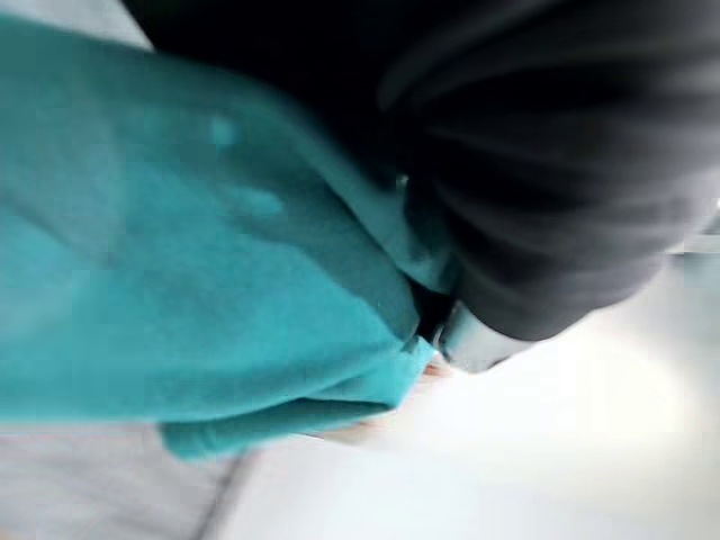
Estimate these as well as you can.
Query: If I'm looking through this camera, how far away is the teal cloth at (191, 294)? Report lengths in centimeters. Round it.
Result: 8 cm.
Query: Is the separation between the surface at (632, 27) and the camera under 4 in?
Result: Yep.
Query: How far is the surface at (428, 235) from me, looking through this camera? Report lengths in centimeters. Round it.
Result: 9 cm.
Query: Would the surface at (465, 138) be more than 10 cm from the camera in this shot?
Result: Nope.
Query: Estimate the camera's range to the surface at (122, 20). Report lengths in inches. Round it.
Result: 5 in.
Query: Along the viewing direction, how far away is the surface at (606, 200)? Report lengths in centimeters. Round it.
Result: 6 cm.
